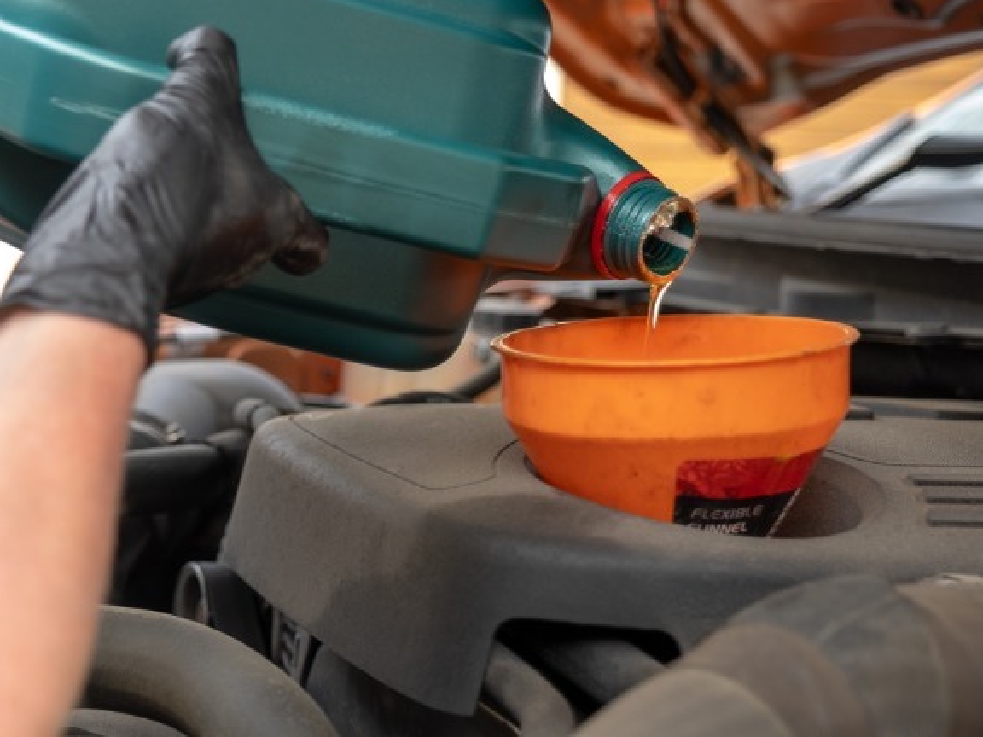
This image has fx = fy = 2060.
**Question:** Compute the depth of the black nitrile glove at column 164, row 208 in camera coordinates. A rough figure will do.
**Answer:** 68 cm

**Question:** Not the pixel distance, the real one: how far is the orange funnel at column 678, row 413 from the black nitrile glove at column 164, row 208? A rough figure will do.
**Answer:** 21 cm

